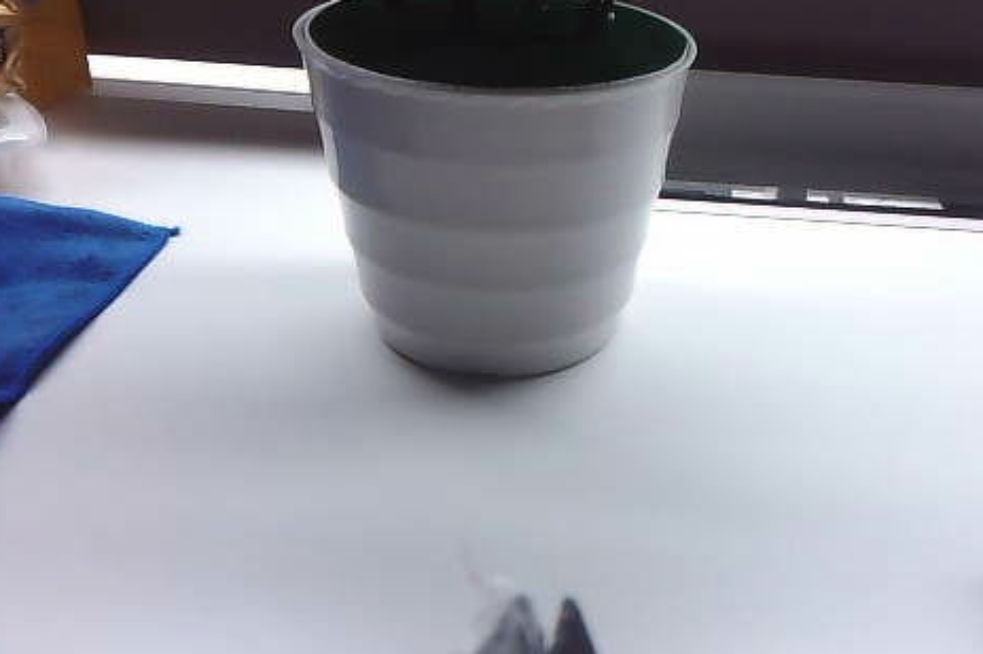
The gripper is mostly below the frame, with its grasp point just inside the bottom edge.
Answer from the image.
| estimated depth of the white pot seen at [496, 206] | 35.0 cm |
| gap fingertips the blue cloth seen at [30, 271] | 43.6 cm |
